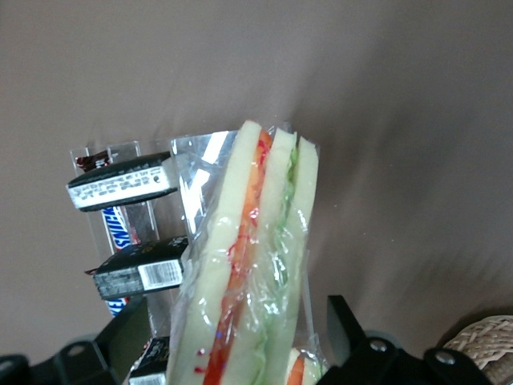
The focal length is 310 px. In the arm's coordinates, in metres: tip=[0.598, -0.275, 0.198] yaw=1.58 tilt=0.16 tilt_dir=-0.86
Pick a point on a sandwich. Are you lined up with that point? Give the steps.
Sandwich: pixel (248, 265)
Going straight down, the gripper lands at: (240, 299)
Offset right in the picture ~ 0.006 m
Offset up in the picture ~ 0.023 m
Picture right, in the arm's axes = (cos(yaw), sin(yaw)) = (cos(1.58), sin(1.58)) = (-0.009, 1.000)
Picture up, in the arm's axes = (-sin(yaw), cos(yaw)) = (-1.000, -0.009)
Move = offset right * picture right + offset up * picture up = 0.006 * (-0.009, 1.000) + 0.023 * (-1.000, -0.009) = (-0.023, 0.006) m
Goal = tip + move = (0.598, -0.275) + (-0.023, 0.006) = (0.575, -0.269) m
Distance to move = sqrt((-0.023)**2 + 0.006**2) = 0.024 m
Lined up (within 0.02 m)? 0.024 >= 0.02, so no
